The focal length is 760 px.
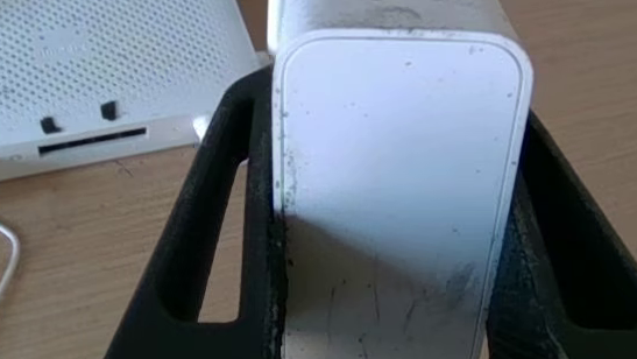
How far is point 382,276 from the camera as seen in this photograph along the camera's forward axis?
0.11 m

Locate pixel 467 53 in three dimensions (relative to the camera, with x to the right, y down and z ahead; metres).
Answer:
(0.018, -0.015, 0.090)

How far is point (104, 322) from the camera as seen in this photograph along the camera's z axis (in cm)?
37.1

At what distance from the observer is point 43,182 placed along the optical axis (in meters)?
0.40

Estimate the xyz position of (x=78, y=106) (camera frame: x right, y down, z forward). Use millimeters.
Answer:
(-125, -38, 392)

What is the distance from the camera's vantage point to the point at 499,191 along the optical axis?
0.10m

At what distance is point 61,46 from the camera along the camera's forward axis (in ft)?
1.34

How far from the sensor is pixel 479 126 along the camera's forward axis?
94 mm

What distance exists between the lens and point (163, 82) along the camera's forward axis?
1.335 feet

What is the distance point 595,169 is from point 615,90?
0.239ft

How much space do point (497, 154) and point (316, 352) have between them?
0.04 m

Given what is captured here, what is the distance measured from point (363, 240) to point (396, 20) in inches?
1.18

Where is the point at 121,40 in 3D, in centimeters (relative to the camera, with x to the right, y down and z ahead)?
(-10.9, -7.7, 41.5)

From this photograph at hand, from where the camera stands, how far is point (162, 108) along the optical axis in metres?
0.40

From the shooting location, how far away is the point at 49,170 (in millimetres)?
405
